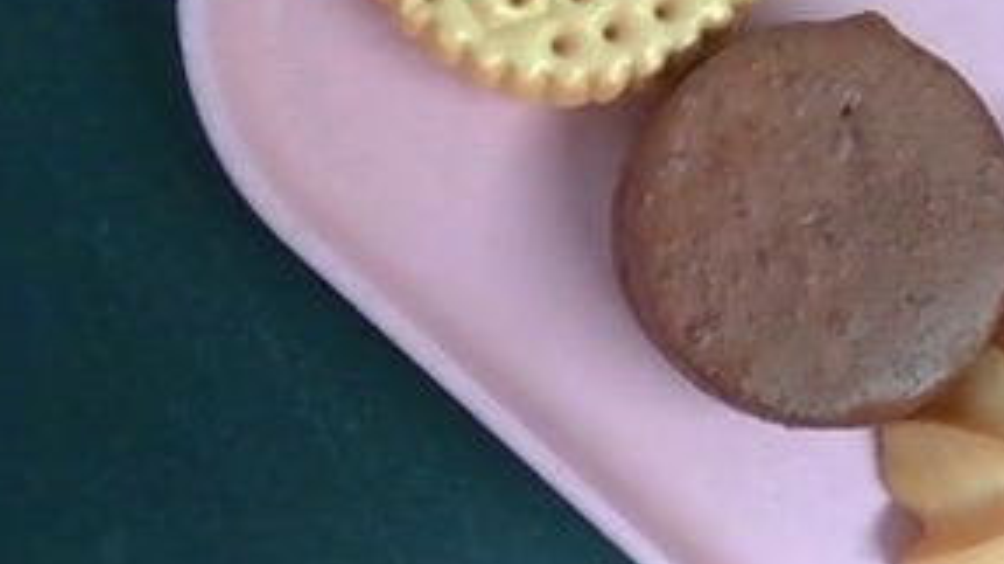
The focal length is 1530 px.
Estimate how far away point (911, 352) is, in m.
0.164
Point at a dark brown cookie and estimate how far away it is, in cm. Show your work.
Pixel: (823, 218)
Opposite edges: (676, 368), (965, 78)
Span in the image = sqrt((965 - 676)^2 + (368 - 78)^2) = 409 px
Real span ≈ 4.4 cm
Distance from the camera = focal length * real span / span in the image = 1530 * 4.4 / 409 = 16.5 cm
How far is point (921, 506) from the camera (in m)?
0.178
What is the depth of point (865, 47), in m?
0.161
